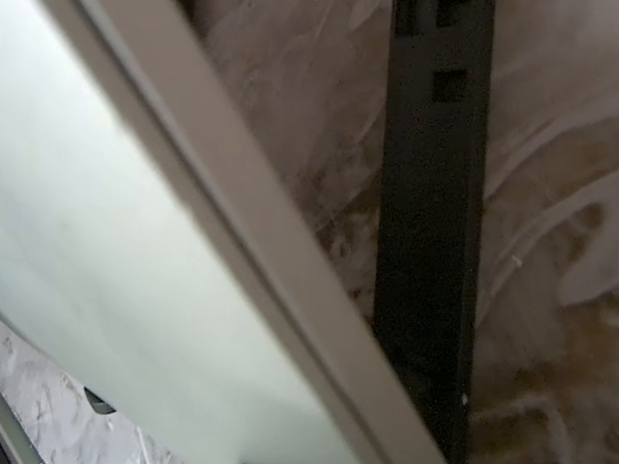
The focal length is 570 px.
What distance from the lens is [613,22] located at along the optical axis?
10.3 centimetres

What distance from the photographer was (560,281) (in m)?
0.12

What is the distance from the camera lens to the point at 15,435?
438 mm

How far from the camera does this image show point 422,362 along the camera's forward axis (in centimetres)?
13.9

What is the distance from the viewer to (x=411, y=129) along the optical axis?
0.457 ft

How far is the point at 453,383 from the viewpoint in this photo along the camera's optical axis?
0.13 metres

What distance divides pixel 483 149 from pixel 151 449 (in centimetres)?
20.7

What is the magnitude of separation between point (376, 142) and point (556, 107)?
0.06m

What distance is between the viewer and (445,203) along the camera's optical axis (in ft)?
0.43

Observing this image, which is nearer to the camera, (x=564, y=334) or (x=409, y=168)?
(x=564, y=334)

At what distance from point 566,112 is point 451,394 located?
6.5 cm

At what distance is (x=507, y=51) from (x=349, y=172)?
0.195 ft

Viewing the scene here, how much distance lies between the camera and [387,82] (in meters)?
0.15

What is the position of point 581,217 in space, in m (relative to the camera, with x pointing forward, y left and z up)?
(0.111, -0.057, 0.003)

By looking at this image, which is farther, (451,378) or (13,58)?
(451,378)

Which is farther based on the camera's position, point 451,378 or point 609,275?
point 451,378

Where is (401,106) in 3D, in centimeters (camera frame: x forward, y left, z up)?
(14.1, -2.4, 3.0)

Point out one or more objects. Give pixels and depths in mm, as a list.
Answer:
- black folding stand (439, 106): 131 mm
